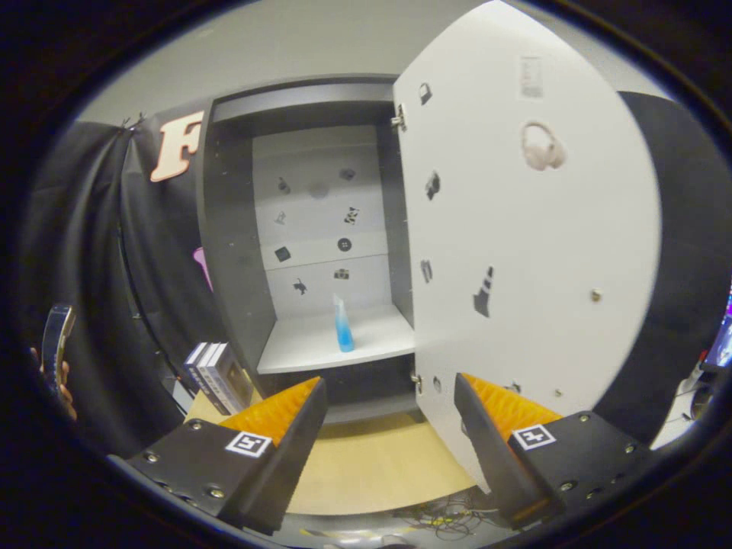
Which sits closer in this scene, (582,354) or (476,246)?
(582,354)

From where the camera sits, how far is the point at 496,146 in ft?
0.546

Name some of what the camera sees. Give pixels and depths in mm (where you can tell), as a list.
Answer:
- phone [56, 350]
- dark cabinet [232, 228]: 462 mm
- small blue bottle [342, 326]: 491 mm
- wooden tabletop [376, 465]: 428 mm

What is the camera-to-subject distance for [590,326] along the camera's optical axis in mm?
106

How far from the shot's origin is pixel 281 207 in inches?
25.46

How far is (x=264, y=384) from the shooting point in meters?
0.452

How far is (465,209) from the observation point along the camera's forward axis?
24.0 cm

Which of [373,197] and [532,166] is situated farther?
[373,197]

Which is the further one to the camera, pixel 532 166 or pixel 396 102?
pixel 396 102

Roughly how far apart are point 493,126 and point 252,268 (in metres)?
0.580

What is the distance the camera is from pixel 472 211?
0.746ft

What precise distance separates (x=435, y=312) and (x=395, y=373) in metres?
0.394

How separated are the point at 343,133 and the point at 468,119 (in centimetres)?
54.8

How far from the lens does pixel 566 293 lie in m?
0.128

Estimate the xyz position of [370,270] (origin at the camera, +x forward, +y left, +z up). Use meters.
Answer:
(0.734, -0.014, 0.014)

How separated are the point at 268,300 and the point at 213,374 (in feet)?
1.001

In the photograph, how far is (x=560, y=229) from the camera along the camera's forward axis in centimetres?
12.6

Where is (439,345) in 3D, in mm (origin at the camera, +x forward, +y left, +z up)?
(357, -112, -124)
